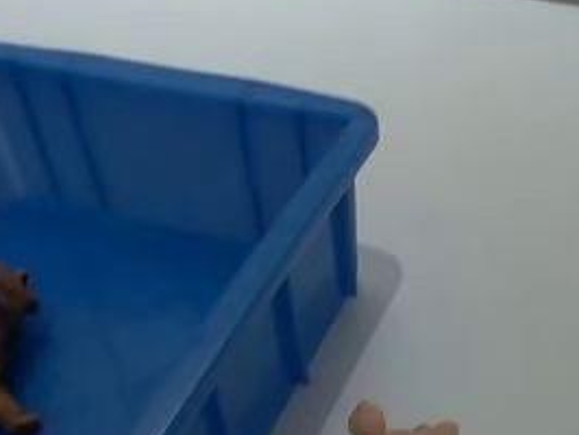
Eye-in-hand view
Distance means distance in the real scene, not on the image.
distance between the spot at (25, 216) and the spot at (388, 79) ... 194 millimetres
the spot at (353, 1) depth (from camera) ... 525 millimetres
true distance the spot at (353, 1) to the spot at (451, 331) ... 272 millimetres
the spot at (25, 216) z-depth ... 385 millimetres
